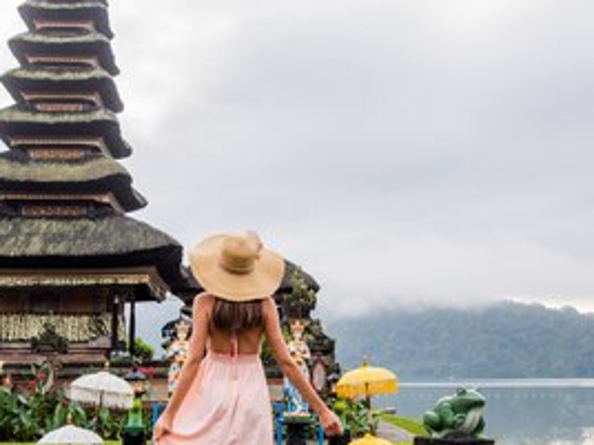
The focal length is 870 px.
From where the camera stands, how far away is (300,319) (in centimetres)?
1868

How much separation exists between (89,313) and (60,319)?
2.98ft

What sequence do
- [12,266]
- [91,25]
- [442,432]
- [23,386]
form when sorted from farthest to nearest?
[91,25] → [12,266] → [23,386] → [442,432]

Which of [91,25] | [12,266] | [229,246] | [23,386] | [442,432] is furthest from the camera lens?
[91,25]

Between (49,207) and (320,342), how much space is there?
437 inches

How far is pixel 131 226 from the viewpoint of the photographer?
85.7 ft

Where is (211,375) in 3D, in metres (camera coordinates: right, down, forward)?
(-0.50, 0.88, 5.02)

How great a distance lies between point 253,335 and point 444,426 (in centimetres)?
1238

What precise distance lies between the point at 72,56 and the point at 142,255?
32.5 ft

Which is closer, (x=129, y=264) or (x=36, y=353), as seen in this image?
(x=36, y=353)

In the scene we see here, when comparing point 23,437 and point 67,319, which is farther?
point 67,319

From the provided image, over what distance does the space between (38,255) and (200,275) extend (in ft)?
68.5

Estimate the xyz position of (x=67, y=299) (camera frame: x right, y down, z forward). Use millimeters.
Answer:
(-7030, 2380, 26510)

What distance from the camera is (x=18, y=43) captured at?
30.8 m

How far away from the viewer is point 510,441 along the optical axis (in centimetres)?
3633

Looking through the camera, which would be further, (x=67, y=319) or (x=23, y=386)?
(x=67, y=319)

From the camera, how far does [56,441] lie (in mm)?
12378

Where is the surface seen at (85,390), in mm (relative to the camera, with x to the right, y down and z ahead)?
(-4014, 3191, 16405)

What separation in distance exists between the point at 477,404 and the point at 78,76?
18.8 meters

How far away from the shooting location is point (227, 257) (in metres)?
5.10

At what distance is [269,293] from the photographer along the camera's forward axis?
5091 mm

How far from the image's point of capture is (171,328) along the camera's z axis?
17.7 meters

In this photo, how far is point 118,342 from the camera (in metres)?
27.0
